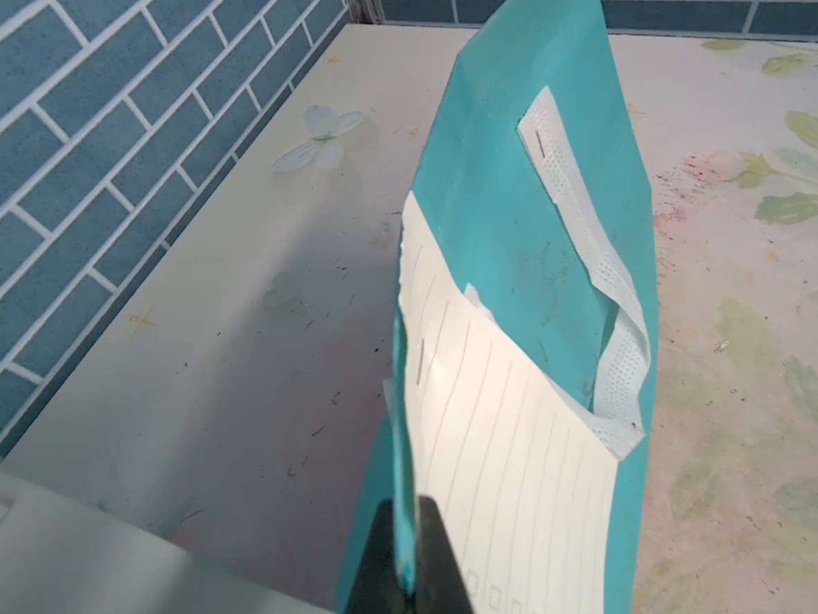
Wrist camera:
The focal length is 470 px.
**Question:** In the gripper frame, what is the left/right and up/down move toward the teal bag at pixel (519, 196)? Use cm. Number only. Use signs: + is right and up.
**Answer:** (4.2, 2.3)

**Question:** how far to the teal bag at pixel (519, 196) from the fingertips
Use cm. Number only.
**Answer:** 11.0

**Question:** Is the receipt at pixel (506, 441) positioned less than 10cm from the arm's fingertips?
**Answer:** Yes.

